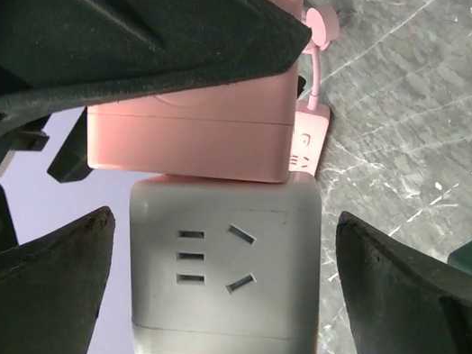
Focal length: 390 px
If the fingertips moved straight toward the white plug @ (225,288) and could travel 80mm, would they fall short of it?
(1) Yes
(2) No

2

Direction in the image for moving the white plug @ (225,288) to the pink socket @ (195,134)? Select up or down.
(1) up
(2) down

1

